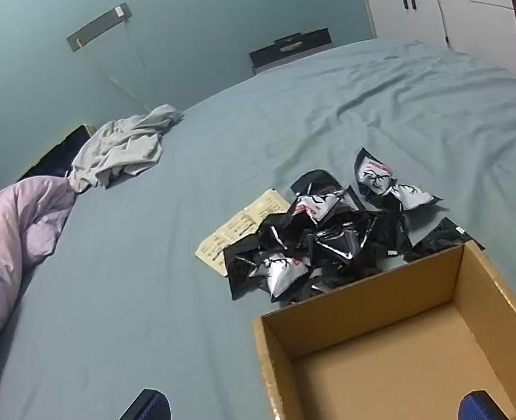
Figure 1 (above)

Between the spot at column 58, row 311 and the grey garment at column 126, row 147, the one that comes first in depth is the spot at column 58, row 311.
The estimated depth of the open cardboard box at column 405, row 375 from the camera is 9 in.
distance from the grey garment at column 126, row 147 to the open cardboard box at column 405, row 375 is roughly 30 in
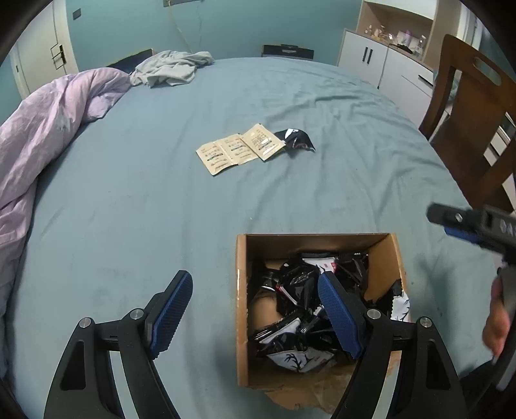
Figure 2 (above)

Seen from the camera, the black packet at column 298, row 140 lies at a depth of 13 in.
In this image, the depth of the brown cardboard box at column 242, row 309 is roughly 6 in.
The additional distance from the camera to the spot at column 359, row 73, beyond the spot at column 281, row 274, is 38 in.
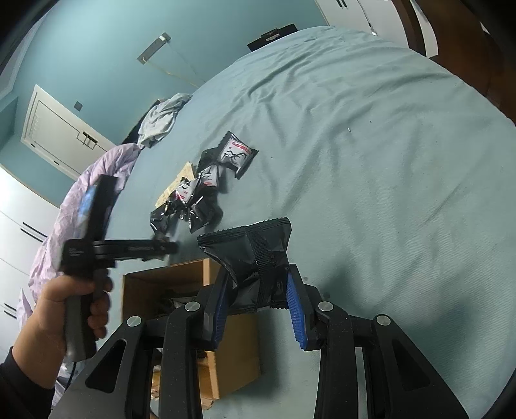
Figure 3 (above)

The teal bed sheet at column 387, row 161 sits 7 in from the camera.
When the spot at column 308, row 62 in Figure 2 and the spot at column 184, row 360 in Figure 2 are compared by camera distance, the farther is the spot at column 308, row 62 in Figure 2.
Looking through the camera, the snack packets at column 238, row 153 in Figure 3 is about 12 in away.
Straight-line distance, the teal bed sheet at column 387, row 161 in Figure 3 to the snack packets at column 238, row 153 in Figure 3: 8 in.
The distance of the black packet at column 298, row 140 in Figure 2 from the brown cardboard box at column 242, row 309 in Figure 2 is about 11 in.
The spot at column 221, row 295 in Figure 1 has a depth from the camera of 15 in.
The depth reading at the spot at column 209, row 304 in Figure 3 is 3 in.
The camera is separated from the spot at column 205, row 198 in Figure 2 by 11 in.
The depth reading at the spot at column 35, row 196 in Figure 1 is 28 in.
